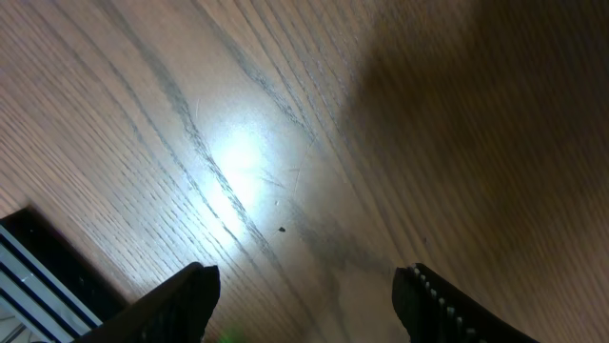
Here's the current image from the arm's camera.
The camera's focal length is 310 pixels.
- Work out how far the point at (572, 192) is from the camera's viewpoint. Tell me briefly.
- 17.9 cm from the camera.
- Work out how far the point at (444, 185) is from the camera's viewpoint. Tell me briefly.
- 18.6 cm from the camera.
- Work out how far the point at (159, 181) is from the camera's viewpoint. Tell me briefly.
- 20.7 cm from the camera.
